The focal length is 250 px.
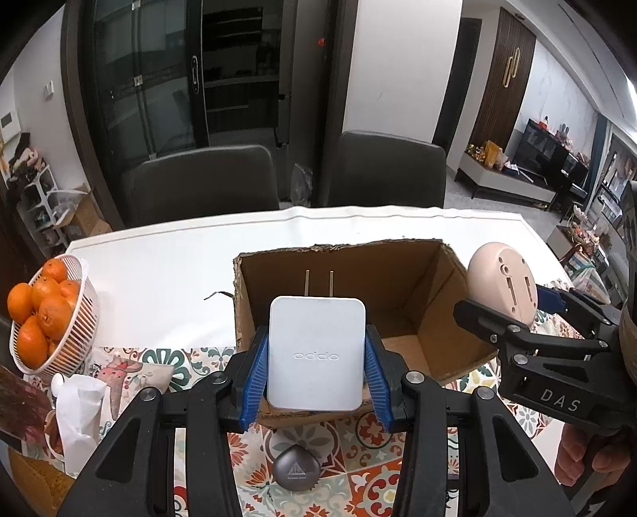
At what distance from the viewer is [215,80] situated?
200.7cm

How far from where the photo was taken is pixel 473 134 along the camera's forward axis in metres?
1.904

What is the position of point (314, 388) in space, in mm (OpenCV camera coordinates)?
(-1, 50, 95)

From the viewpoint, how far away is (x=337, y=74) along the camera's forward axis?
2.938 ft

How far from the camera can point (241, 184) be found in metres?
0.512

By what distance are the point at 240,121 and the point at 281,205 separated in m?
1.738

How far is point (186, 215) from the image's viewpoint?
0.517m

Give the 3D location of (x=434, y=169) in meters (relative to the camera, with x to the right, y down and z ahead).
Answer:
(0.373, -0.318, 0.660)

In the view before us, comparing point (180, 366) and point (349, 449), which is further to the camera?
point (180, 366)

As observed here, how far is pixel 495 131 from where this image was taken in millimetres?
1849

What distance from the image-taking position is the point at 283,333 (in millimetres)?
102

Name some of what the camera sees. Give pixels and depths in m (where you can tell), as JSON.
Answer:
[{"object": "table", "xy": [159, 271], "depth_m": 0.383}, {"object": "white OPPO charger", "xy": [317, 354], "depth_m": 0.099}, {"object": "crumpled tissue", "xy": [80, 414]}, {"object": "open cardboard box", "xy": [430, 286], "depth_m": 0.290}]

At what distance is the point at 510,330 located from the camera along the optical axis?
3.52 inches

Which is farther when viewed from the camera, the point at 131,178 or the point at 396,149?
the point at 131,178

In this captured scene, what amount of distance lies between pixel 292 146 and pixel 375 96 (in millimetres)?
615

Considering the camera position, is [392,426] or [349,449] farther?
[349,449]

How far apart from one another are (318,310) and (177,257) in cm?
40.2

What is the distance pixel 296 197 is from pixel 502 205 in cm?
237.4
